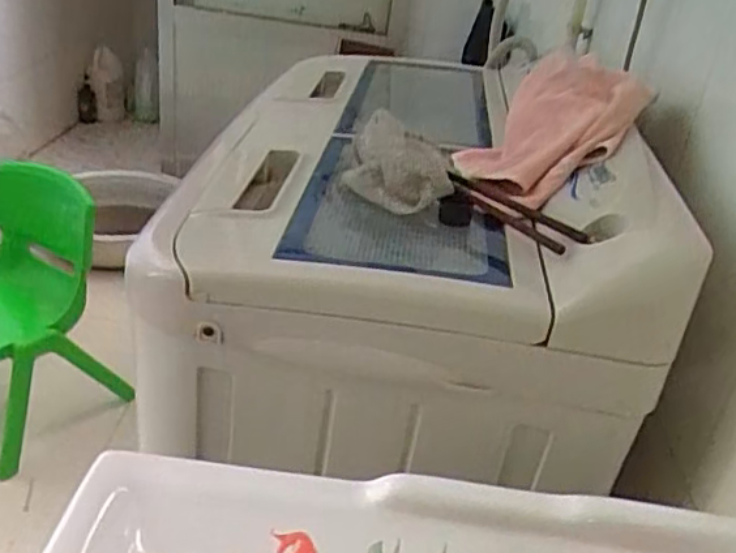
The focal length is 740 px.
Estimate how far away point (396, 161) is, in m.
0.65
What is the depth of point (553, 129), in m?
0.71
